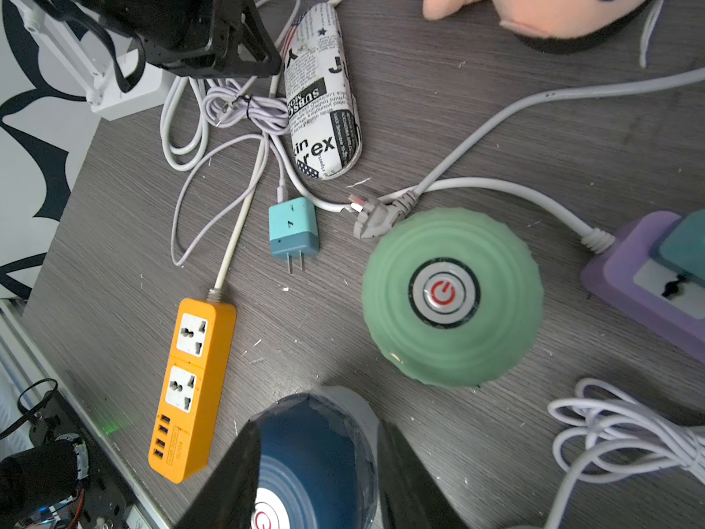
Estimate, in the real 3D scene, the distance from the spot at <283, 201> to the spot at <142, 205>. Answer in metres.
0.223 m
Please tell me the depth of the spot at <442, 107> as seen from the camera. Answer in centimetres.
25.8 cm
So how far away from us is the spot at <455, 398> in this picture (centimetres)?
22.7 cm
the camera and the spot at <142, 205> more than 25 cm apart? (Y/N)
Y
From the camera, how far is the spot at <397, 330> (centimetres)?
13.7 cm
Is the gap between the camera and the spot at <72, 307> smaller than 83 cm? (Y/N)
Y
